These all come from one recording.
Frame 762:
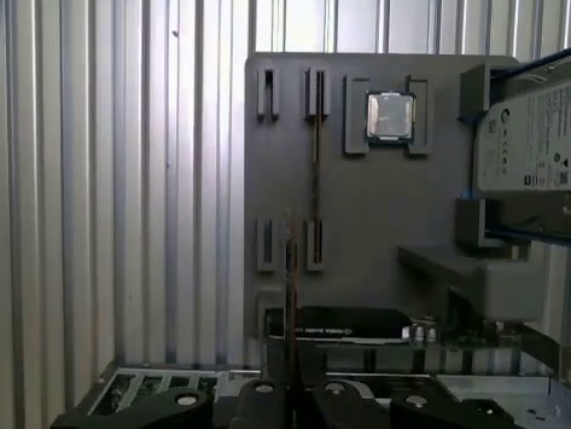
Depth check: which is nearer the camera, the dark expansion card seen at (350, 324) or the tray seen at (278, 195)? the dark expansion card
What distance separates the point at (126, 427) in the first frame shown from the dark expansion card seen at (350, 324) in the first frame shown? 9 inches
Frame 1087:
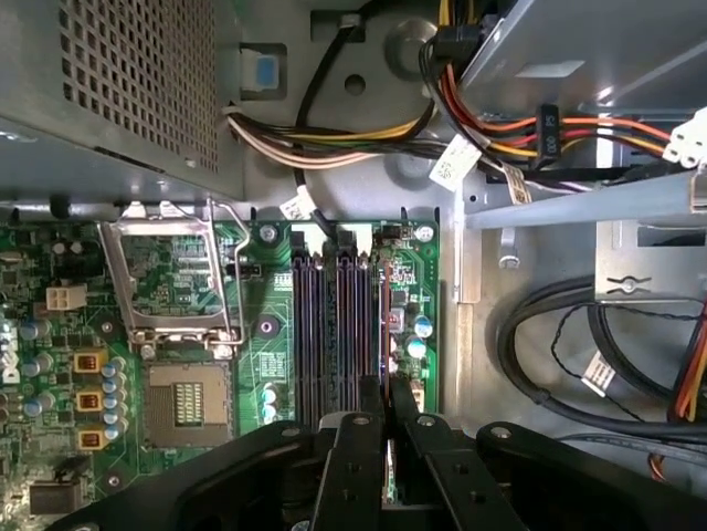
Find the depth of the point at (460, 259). 8 inches
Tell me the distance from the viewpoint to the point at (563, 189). 8 inches
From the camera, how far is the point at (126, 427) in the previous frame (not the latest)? 4 inches
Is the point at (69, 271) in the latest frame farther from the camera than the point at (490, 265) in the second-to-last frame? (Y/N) N
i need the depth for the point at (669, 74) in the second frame 6 inches
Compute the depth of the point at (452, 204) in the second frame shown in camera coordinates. 8 inches
